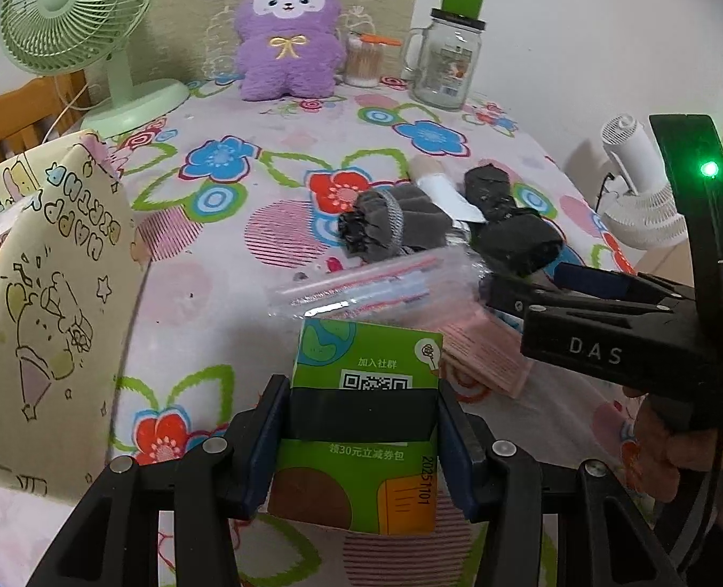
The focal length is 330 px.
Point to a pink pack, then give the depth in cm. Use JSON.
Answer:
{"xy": [481, 348], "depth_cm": 16.0}

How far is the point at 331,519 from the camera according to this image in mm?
83

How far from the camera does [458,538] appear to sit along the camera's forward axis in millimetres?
109

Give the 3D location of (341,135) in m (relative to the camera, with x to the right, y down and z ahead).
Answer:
(-0.019, -0.155, 0.295)

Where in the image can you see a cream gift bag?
[33,300]

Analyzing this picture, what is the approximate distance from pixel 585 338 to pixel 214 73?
1.890ft

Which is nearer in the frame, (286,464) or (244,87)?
(286,464)

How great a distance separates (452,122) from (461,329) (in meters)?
0.308

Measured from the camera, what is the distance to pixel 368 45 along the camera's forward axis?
0.344 meters

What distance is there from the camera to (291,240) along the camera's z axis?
200 mm

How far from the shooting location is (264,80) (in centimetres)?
31.9

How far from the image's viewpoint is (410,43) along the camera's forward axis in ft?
1.339

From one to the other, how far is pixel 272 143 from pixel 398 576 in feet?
1.069

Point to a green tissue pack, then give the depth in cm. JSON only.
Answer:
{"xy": [368, 484], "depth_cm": 8.8}

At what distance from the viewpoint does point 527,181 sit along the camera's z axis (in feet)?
0.969

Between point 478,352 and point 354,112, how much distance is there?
304 millimetres

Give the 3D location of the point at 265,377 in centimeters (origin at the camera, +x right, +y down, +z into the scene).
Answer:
(-4.5, 4.0, 14.6)

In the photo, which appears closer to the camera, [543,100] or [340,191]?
[340,191]

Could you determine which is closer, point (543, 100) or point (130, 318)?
point (130, 318)

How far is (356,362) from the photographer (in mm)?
107

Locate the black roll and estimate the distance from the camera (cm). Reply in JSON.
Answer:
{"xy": [513, 236], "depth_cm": 18.1}
